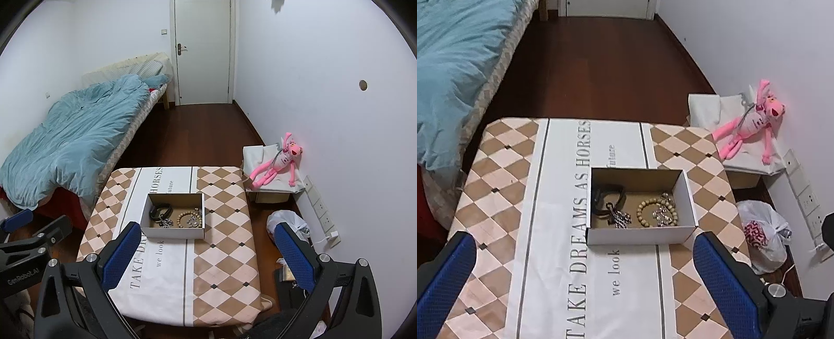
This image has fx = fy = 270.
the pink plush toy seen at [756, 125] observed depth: 998 millimetres
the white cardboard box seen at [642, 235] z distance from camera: 428 millimetres
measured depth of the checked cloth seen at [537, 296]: 378 millimetres
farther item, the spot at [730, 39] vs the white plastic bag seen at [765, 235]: the spot at [730, 39]
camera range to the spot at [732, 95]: 1312 millimetres
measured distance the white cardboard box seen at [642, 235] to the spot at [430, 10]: 1433 millimetres
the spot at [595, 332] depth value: 359 millimetres
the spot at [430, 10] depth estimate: 913 millimetres
